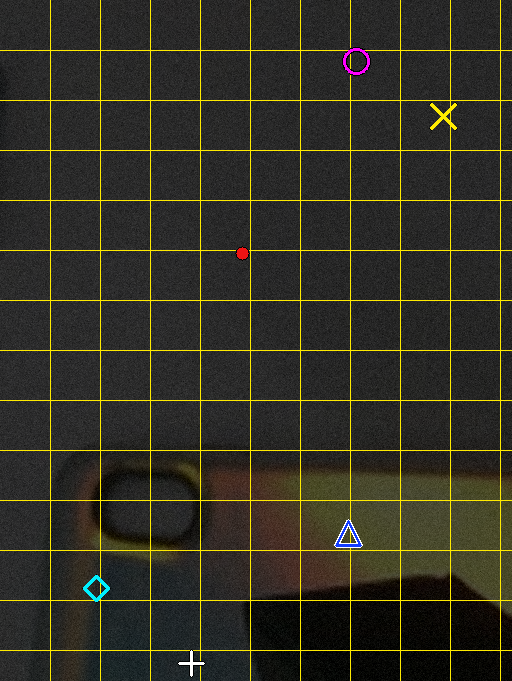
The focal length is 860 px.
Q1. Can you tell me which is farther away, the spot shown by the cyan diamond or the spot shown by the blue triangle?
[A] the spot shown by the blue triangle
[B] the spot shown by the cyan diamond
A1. B

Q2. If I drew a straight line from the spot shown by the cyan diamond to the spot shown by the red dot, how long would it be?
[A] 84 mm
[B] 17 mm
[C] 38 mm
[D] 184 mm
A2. A

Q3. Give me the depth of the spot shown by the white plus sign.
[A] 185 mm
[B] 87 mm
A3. A

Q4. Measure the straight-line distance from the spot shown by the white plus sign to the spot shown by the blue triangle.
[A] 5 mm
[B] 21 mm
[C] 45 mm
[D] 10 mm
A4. C

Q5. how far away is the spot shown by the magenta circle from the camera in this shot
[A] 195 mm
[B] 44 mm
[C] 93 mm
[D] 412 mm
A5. A

